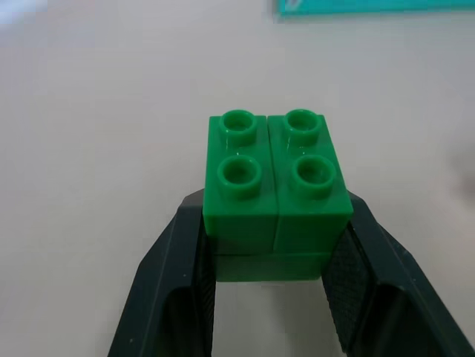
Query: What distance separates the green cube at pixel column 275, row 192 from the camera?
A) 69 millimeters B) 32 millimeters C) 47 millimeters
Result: A) 69 millimeters
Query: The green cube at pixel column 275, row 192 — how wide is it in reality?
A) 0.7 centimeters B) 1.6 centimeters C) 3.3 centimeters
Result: C) 3.3 centimeters
